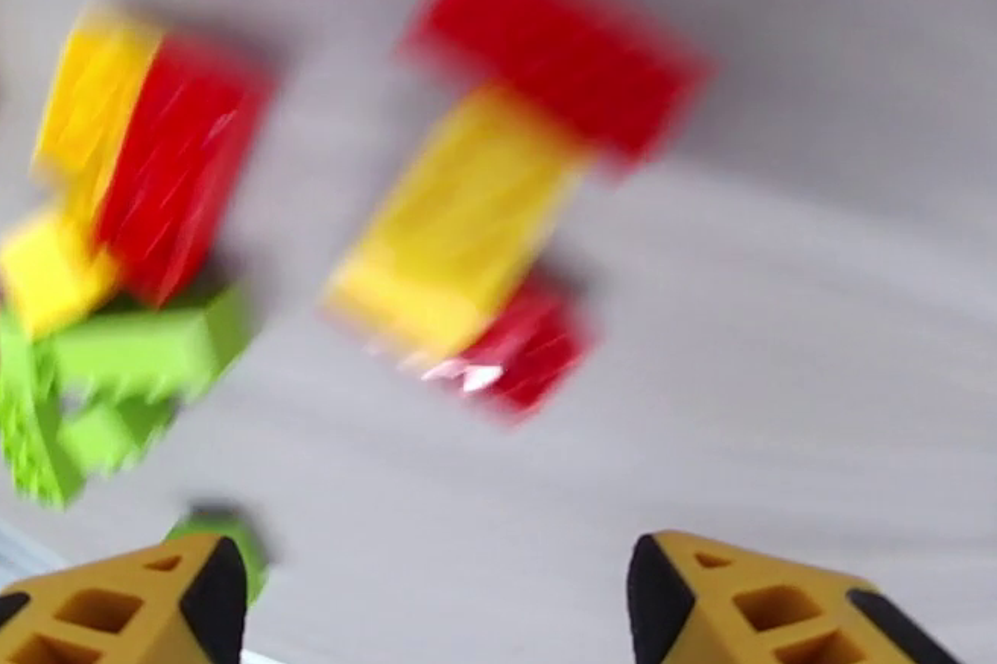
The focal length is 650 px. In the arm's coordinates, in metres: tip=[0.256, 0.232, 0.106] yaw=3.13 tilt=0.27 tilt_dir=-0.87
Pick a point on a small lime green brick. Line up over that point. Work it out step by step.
Small lime green brick: at (111, 432)
Going straight down, the gripper lands at: (508, 368)
Offset right in the picture ≈ -0.125 m
Offset up in the picture ≈ -0.032 m
Picture right, in the arm's axes = (cos(yaw), sin(yaw)) = (cos(3.13), sin(3.13)) = (-1.000, 0.012)
Picture up, in the arm's axes = (-sin(yaw), cos(yaw)) = (-0.012, -1.000)
Move = offset right × picture right + offset up × picture up = -0.125 × (-1.000, 0.012) + (-0.032) × (-0.012, -1.000) = (0.125, 0.030) m
Goal = tip + move = (0.256, 0.232) + (0.125, 0.030) = (0.381, 0.262) m
Distance to move = √(0.125² + 0.030²) = 0.129 m
Already lined up (within 0.02 m)? 0.129 ≥ 0.02, so no
